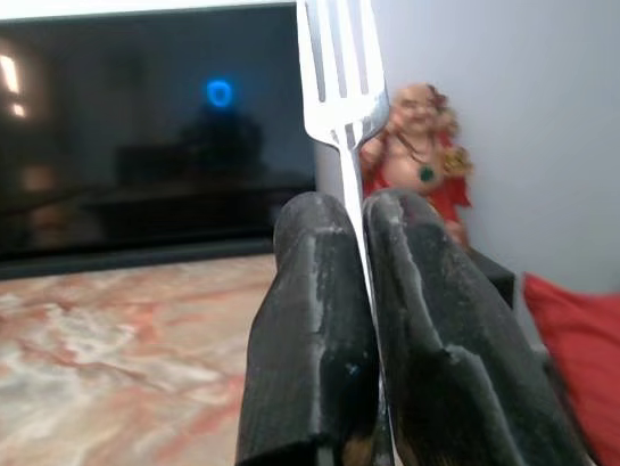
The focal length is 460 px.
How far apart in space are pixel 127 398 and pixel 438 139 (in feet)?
3.431

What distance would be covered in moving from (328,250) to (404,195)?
2.7cm

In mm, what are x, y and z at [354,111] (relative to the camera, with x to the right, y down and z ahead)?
(11, -31, 118)

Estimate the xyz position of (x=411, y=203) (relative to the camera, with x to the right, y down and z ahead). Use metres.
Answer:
(0.019, -0.006, 0.088)

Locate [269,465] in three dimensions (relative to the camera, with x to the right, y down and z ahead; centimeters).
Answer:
(-0.6, 3.2, 6.2)

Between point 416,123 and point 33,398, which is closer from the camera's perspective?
point 33,398

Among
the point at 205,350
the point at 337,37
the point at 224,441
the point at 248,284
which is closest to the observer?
the point at 337,37

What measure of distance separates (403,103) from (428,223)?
3.930ft

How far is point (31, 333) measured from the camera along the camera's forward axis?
1.914ft

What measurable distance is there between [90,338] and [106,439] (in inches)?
8.40

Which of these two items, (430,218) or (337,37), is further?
(337,37)

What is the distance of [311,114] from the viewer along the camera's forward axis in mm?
119

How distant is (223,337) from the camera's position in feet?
1.761

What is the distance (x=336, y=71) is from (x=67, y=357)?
517 millimetres

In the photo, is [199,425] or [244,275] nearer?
[199,425]

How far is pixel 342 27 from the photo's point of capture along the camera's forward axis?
128 mm

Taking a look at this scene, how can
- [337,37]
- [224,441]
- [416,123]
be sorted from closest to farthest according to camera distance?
[337,37] < [224,441] < [416,123]

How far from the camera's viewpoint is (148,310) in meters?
0.633

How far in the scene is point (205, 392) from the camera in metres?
0.430

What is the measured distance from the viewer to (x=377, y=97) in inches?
4.64

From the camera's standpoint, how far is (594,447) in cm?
61.6

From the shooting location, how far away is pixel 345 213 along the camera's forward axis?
9.2cm

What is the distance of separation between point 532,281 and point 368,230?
0.816 metres
